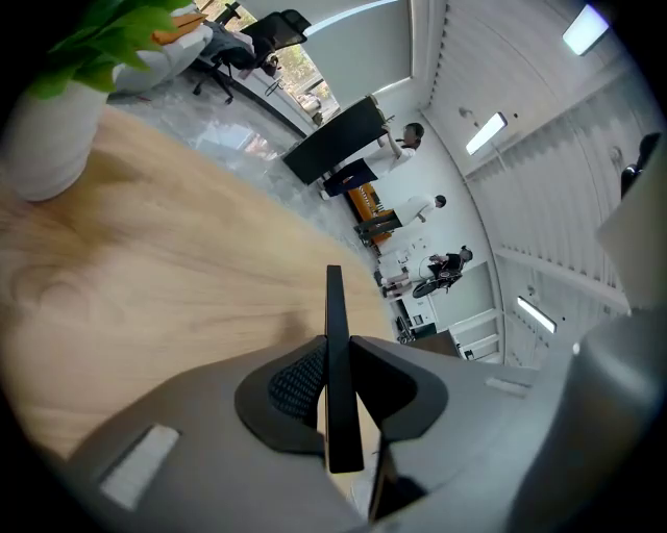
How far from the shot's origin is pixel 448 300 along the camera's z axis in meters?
3.571

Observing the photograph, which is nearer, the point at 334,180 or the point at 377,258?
the point at 334,180

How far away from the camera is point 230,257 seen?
0.153 metres

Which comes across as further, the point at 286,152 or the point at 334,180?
the point at 334,180

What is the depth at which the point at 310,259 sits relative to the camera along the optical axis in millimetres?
290

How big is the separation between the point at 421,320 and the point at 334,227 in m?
3.242

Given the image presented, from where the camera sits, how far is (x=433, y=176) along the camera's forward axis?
2978mm

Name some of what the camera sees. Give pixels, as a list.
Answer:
- white pot (46, 136)

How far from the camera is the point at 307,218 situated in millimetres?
1363

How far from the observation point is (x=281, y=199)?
1114 millimetres

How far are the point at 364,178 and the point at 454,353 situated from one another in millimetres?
2008

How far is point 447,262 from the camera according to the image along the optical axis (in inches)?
83.79

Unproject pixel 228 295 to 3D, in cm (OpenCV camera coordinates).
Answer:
(-10.5, 3.1, 13.7)

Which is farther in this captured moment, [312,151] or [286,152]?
[286,152]

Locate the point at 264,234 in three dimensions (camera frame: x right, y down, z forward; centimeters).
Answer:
(-10.1, -4.1, 21.1)

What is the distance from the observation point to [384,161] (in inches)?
62.36

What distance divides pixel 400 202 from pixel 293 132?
265.3cm

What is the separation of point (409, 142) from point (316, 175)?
3.874ft
